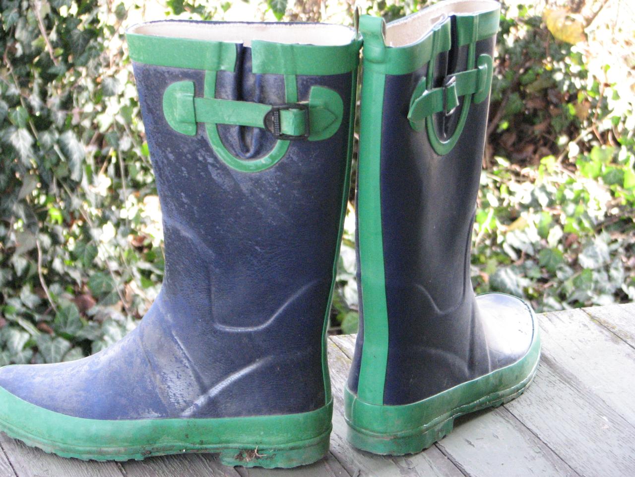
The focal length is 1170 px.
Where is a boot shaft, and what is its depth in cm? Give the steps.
Position in the image: (248, 197)
Endpoints: (238, 25), (264, 413)
Size in pixels = √((264 - 238)² + (413 - 25)²) = 389 px
True size ≈ 29.4 cm
Depth = focal length × true size / size in pixels = 1170 × 29.4 / 389 = 88.4 cm
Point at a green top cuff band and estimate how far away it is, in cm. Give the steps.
Position in the image: (259, 55)
Endpoints: (129, 49), (358, 61)
Size in pixels = √((358 - 129)² + (61 - 49)²) = 229 px
True size ≈ 16.3 cm
Depth = focal length × true size / size in pixels = 1170 × 16.3 / 229 = 83.3 cm
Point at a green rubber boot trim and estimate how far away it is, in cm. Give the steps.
Position in the image: (373, 212)
Endpoints: (366, 15), (373, 403)
Size in pixels = √((373 - 366)² + (403 - 15)²) = 388 px
True size ≈ 30.2 cm
Depth = focal length × true size / size in pixels = 1170 × 30.2 / 388 = 91.1 cm
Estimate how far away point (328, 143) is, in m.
0.873
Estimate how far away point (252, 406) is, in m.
0.963
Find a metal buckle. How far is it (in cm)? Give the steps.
Position in the image: (276, 120)
Endpoints: (264, 122), (308, 118)
Size in pixels = √((308 - 264)² + (122 - 118)²) = 44 px
True size ≈ 3.2 cm
Depth = focal length × true size / size in pixels = 1170 × 3.2 / 44 = 85.1 cm
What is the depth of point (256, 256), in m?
0.908
